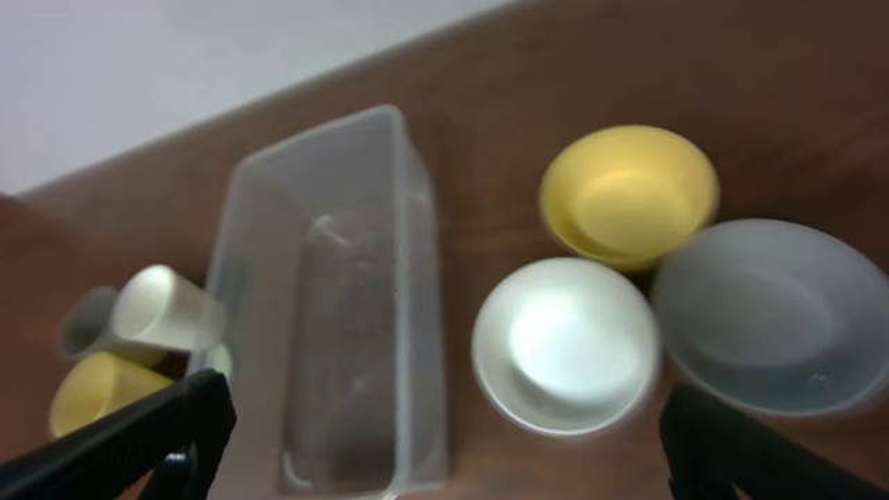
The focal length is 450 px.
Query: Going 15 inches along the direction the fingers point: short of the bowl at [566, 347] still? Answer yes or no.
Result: no
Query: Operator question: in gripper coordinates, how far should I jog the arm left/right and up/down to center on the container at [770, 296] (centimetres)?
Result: Shift 21.9 centimetres to the right and 8.2 centimetres down.
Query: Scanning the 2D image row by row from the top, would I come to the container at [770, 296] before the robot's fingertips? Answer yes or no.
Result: Yes.
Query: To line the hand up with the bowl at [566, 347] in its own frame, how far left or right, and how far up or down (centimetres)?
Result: To center the bowl at [566, 347] on the tool axis, the gripper moves 9.3 centimetres to the right and 13.7 centimetres down.
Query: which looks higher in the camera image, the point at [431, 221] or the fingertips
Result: In the camera image, the point at [431, 221] appears higher than the fingertips.
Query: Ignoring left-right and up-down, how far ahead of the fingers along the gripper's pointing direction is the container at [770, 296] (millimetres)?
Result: 188 millimetres or so.
